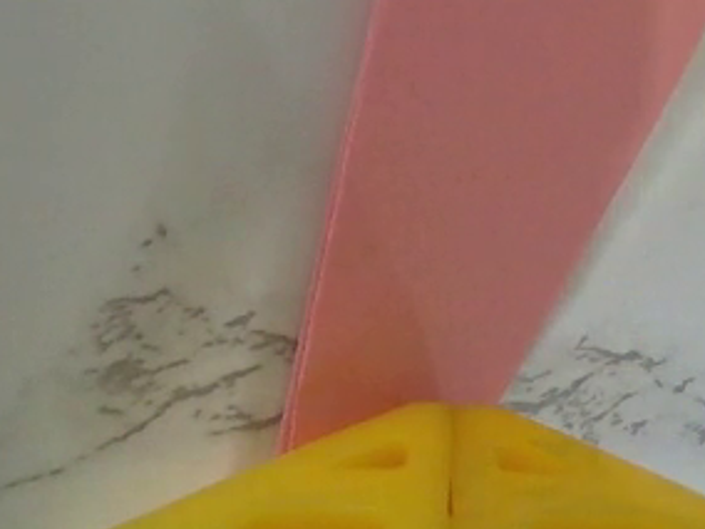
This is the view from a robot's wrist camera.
What's the distance from my viewpoint to the paper @ (520,65)? Answer in centimeters. Reply in plain English.
Answer:
The camera depth at the paper @ (520,65) is 9.1cm.
Which is further into the scene, point (100,500) or point (701,363)? Reply in plain English.
Answer:
Out of point (100,500) and point (701,363), the one further from the camera is point (701,363).
Tell me the distance from the viewpoint to point (246,204). Answer in centimeters. Reply in plain English.
Answer:
Looking through the camera, point (246,204) is about 8.1cm away.
